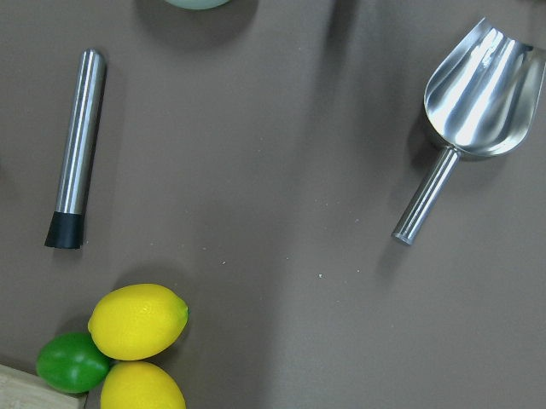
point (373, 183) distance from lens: 391 millimetres
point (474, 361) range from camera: 372 millimetres
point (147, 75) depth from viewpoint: 418 millimetres
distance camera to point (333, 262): 389 millimetres
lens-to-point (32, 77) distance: 428 millimetres
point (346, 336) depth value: 383 millimetres
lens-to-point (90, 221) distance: 412 millimetres
